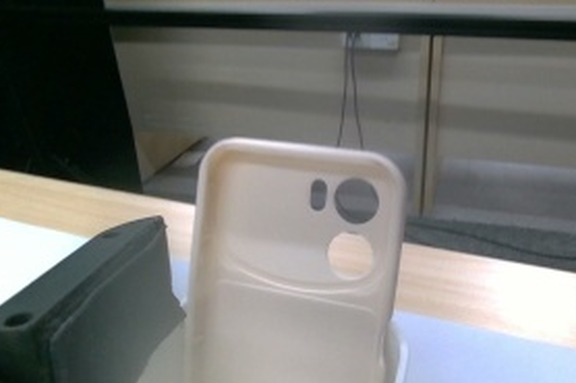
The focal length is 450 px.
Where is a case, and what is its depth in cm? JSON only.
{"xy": [291, 317], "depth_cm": 18.3}
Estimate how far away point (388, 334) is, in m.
0.172
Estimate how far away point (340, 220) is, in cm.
17.4
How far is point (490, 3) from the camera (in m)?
1.147
